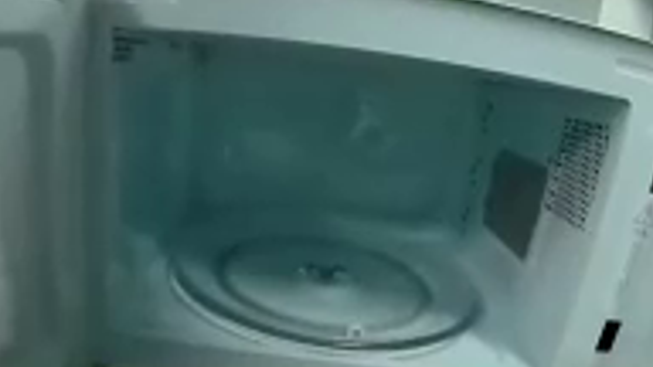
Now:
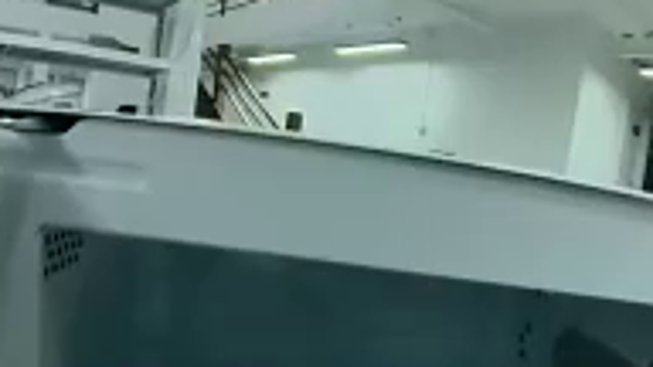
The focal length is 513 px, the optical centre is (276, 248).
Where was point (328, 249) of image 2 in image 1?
[281, 30]
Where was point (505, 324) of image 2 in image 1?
[468, 148]
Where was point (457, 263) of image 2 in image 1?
[358, 38]
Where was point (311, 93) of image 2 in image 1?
out of view
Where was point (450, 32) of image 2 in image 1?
out of view
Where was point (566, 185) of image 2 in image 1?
out of view
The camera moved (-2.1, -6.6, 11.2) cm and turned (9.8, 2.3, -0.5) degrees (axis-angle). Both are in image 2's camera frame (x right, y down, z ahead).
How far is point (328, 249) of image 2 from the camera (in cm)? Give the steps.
In image 1: (281, 30)
Lens distortion: too large to triangulate
Depth by eye ≈ 14.6 cm
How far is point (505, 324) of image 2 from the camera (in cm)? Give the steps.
In image 1: (468, 148)
Lens distortion: too large to triangulate
Depth by eye ≈ 41.6 cm
